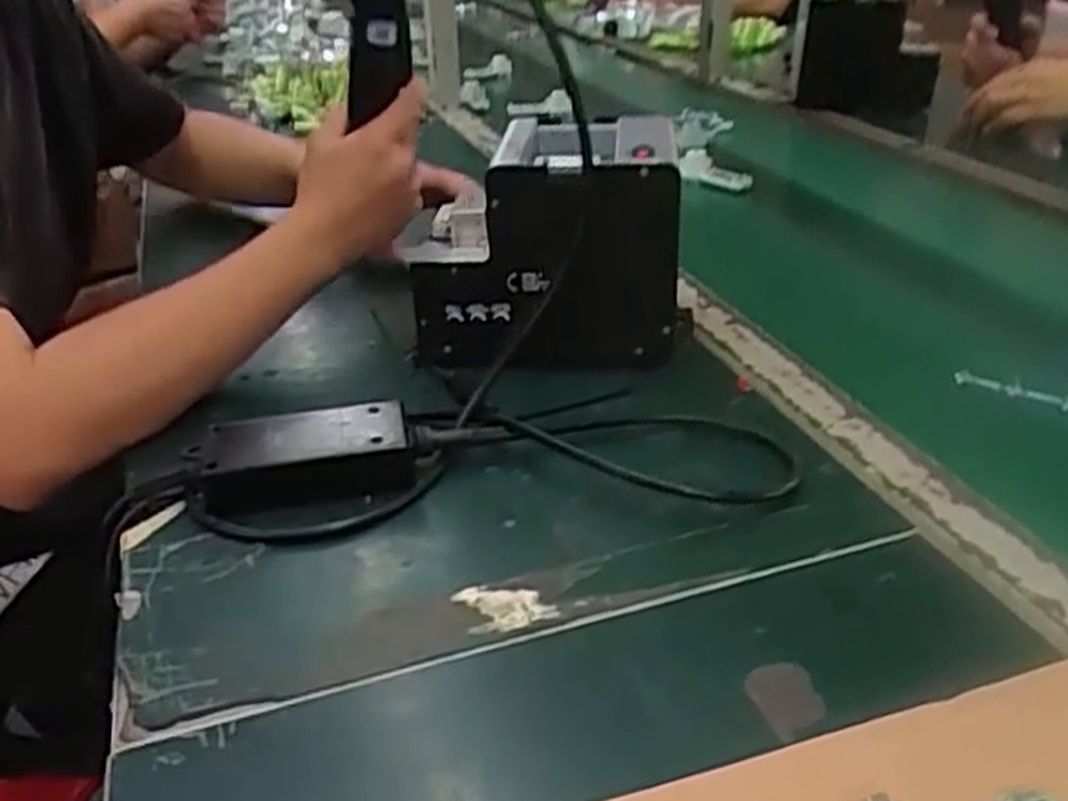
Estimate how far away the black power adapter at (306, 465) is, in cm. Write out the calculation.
Edge pixels: (201, 480), (411, 448)
Physical size ≈ 12.2 cm
Apparent size = √((411 - 201)² + (480 - 448)²) = 212 px
Focal length ≈ 960 px
Depth = focal length × physical size / apparent size = 960 × 12.2 / 212 = 55.2 cm
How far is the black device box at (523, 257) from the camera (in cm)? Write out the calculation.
Edge pixels: (401, 251), (678, 251)
Physical size ≈ 19.7 cm
Apparent size = 678 - 401 = 277 px
Depth = focal length × physical size / apparent size = 960 × 19.7 / 277 = 68.3 cm
